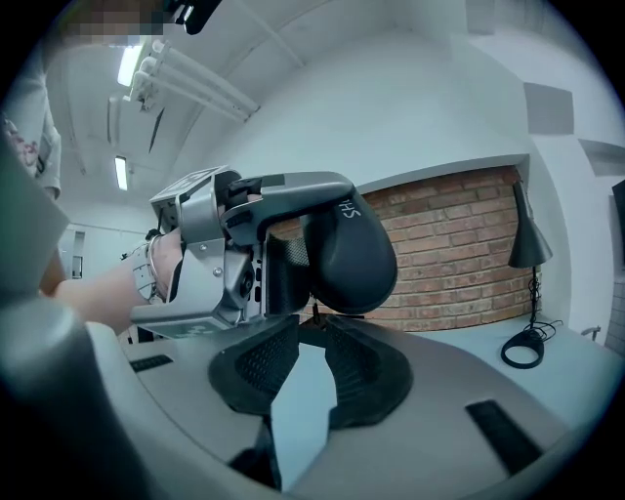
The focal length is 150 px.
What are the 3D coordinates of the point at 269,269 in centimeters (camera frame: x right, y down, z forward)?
(-4.2, 2.1, 13.8)

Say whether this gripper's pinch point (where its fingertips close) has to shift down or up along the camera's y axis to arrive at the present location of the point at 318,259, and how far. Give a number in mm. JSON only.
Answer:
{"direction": "up", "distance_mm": 43}

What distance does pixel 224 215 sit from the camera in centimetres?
11.2

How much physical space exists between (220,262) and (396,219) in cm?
71.4

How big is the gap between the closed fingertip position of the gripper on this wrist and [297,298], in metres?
0.029

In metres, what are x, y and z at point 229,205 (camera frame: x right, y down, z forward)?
(-0.073, -0.036, 0.118)

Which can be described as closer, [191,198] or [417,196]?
[191,198]

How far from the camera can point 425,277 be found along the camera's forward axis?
538mm

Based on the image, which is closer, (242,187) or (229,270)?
(229,270)

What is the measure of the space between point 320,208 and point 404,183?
703 mm

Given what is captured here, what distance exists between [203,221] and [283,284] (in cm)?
8.8

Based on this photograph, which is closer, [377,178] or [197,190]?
[197,190]

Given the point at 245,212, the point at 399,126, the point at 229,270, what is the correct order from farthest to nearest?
the point at 399,126 > the point at 245,212 > the point at 229,270

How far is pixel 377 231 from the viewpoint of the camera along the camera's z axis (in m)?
0.119

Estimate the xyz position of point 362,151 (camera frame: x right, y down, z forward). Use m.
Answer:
(0.238, -0.452, 0.613)

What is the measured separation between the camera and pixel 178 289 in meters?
0.078

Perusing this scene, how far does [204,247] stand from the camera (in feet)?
0.318

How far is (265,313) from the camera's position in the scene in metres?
0.120

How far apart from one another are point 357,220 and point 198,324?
14.1 cm

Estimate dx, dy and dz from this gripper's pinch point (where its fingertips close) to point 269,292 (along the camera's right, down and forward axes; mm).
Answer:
(-33, -11, 24)

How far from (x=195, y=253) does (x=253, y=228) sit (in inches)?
2.04

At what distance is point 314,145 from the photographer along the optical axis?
0.767m

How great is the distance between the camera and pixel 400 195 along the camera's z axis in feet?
2.032

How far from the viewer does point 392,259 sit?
0.380 feet

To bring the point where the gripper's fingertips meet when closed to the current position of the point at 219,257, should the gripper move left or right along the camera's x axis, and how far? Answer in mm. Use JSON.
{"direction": "left", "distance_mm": 60}

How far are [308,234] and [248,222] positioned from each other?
0.054 m

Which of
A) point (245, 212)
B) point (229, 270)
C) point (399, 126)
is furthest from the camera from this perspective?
point (399, 126)
